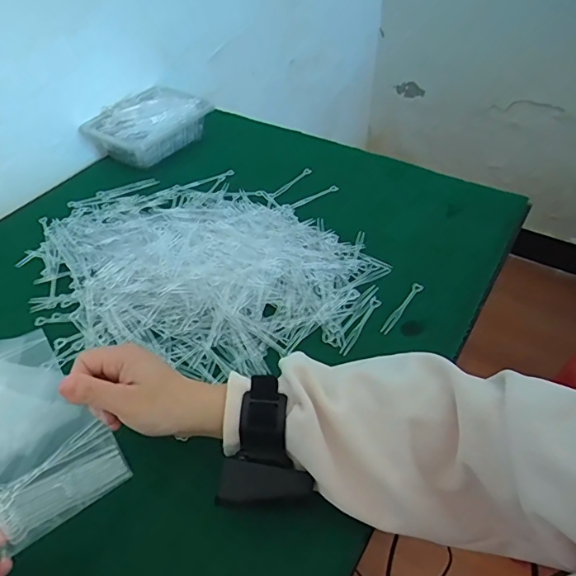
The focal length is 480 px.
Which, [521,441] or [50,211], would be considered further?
[50,211]

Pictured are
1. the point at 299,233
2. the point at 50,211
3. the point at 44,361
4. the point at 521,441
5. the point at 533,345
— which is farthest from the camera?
the point at 533,345

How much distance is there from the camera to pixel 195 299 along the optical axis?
518 mm

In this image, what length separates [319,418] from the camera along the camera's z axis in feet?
1.192

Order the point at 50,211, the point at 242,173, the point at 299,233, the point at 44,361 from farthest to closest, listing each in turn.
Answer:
1. the point at 242,173
2. the point at 50,211
3. the point at 299,233
4. the point at 44,361

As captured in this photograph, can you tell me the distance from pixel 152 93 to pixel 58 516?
642 millimetres

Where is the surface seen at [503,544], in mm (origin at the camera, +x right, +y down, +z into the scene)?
(167, 198, 371)

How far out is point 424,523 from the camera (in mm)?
362

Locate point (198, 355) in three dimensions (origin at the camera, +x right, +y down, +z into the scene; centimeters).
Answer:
(-9.1, 6.8, 48.6)

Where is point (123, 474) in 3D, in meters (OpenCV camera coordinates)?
(-0.130, 0.147, 0.379)

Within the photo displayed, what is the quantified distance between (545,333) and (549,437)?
4.449 ft

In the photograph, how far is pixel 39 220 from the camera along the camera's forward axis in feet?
2.130

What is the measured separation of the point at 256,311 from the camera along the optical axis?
515mm

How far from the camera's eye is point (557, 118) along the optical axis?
4.476 feet

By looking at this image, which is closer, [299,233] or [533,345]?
[299,233]

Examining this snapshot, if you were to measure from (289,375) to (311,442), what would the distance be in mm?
53

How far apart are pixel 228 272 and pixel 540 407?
0.328 metres

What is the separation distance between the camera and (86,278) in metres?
0.551

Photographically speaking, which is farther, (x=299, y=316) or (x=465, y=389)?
(x=299, y=316)

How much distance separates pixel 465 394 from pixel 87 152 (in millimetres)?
638

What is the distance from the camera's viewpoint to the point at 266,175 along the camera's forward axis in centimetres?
81.6

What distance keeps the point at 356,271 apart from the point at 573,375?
1.976 ft

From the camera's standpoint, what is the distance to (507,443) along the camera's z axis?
0.326 metres
